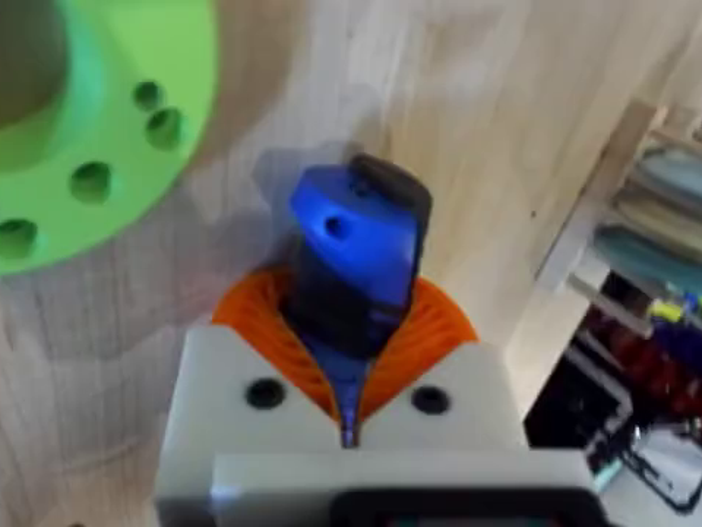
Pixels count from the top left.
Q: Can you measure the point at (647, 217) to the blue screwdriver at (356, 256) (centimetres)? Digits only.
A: 21.0
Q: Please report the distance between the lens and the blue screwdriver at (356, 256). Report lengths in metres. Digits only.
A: 0.168
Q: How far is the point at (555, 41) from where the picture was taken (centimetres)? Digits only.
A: 22.7
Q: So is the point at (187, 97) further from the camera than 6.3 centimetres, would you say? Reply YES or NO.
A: YES
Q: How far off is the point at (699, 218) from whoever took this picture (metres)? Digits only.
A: 0.285
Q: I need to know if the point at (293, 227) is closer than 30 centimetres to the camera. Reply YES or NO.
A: YES
